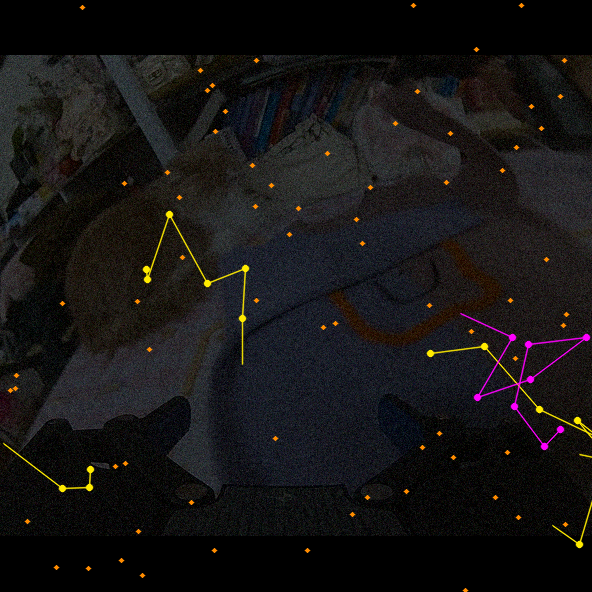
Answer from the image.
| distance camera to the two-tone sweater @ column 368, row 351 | 228 mm |
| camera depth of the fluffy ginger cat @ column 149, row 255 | 419 mm |
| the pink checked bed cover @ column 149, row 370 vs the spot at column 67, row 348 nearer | the pink checked bed cover @ column 149, row 370 |
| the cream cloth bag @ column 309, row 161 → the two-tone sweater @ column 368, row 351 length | 426 mm |
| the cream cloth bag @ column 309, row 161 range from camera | 542 mm |
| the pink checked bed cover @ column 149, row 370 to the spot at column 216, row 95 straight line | 530 mm |
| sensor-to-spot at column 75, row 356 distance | 457 mm |
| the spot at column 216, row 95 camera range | 532 mm |
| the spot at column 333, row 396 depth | 211 mm |
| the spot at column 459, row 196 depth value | 353 mm |
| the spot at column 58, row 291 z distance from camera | 564 mm |
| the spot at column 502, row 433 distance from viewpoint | 74 mm |
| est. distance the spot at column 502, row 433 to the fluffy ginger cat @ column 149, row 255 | 451 mm |
